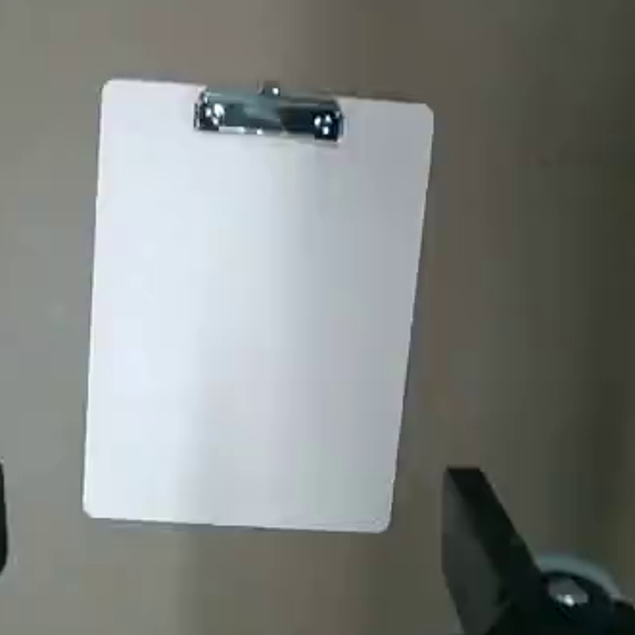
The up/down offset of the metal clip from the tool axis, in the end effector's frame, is 3.5 inches up.
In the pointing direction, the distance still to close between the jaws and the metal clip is 13.8 inches.
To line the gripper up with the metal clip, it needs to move 0.2 inches to the right.
